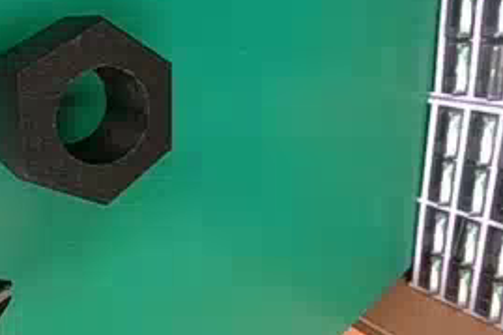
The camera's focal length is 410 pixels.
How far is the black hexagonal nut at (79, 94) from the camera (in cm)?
21.0
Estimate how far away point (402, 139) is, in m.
0.551
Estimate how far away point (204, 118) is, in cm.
31.6
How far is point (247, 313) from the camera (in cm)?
39.3
